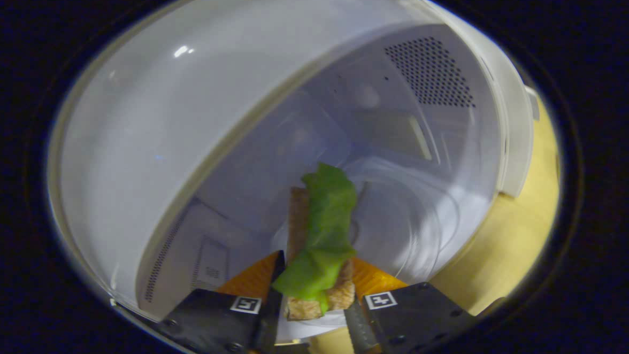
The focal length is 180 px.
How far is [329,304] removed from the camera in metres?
0.07

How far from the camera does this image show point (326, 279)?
0.08m

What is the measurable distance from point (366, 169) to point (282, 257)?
20.0cm

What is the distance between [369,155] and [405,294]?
0.816 ft

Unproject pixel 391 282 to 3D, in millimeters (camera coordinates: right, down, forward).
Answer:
(49, 74, 79)

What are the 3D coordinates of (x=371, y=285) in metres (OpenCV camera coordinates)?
(0.035, 0.073, 0.078)

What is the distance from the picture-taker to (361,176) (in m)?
0.26

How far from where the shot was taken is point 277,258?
0.11m

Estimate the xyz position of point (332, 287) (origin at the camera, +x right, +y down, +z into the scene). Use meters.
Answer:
(0.012, 0.076, 0.083)

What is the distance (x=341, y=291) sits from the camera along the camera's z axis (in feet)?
0.26

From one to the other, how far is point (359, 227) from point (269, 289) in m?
0.14

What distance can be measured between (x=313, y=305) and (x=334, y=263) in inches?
1.33

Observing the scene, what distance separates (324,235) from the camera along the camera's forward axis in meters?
0.10

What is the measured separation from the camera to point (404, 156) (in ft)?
0.72

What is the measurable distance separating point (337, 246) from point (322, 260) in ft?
0.05

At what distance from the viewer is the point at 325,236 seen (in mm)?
100

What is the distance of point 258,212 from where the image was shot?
10.17 inches
